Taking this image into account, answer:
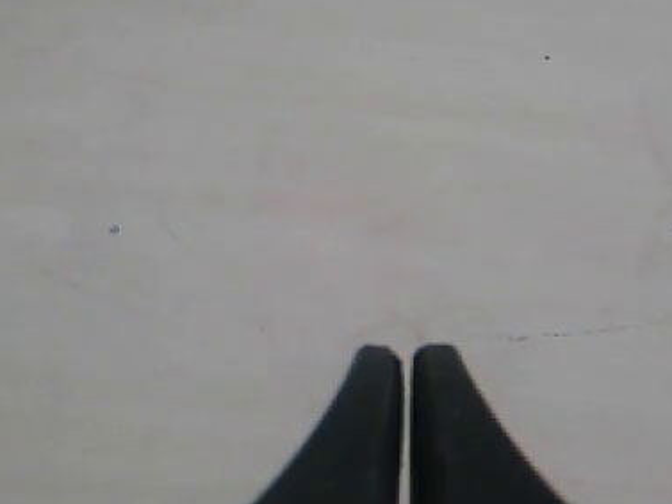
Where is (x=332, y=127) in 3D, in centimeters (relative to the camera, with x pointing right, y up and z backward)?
(-0.2, 6.3, -44.3)

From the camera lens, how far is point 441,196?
40.3 centimetres

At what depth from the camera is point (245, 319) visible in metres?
0.346

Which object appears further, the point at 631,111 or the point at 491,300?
the point at 631,111

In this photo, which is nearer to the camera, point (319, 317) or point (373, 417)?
point (373, 417)

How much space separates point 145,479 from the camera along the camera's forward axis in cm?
29.5

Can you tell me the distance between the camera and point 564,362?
33.2 centimetres

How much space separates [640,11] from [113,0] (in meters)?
0.334

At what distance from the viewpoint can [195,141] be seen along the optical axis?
1.412 feet

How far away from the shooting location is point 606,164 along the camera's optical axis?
425 millimetres

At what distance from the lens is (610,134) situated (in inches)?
17.51

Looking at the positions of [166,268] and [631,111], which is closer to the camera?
[166,268]

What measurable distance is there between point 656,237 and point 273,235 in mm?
171

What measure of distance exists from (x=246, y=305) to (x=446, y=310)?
0.078 meters

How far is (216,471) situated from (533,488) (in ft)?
0.747

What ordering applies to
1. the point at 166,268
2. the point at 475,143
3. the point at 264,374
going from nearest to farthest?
the point at 264,374 < the point at 166,268 < the point at 475,143

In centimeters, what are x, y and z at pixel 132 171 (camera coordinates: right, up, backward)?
(-9.2, 3.7, -41.2)

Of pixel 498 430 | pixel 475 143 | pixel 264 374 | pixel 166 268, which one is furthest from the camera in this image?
pixel 475 143

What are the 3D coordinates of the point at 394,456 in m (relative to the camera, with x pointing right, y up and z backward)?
(0.006, -0.021, -0.091)

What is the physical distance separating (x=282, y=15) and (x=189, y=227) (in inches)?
7.81

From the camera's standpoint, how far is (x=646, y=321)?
0.348 meters

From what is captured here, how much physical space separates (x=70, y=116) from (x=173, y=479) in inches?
8.56

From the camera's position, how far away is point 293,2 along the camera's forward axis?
544 millimetres
